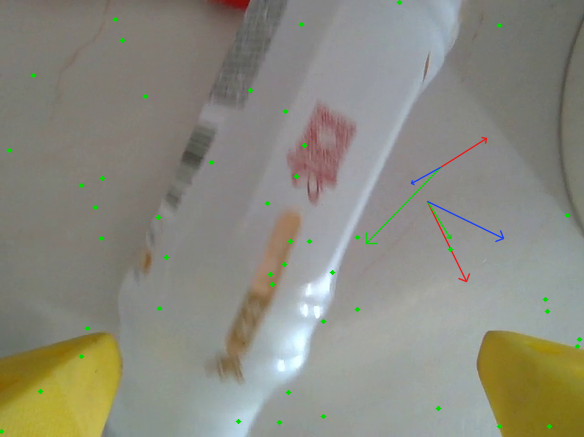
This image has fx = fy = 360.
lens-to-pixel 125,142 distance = 5.6in
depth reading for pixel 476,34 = 6.7in
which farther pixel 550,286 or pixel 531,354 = pixel 550,286
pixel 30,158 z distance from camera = 5.4in
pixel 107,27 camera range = 5.4in
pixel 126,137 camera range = 5.6in
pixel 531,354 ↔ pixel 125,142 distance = 5.8in
